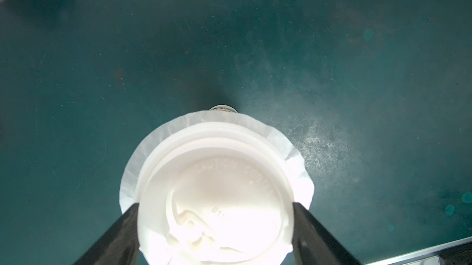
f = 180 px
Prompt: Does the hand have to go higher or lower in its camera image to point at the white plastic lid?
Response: up

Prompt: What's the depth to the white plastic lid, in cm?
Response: 8.9

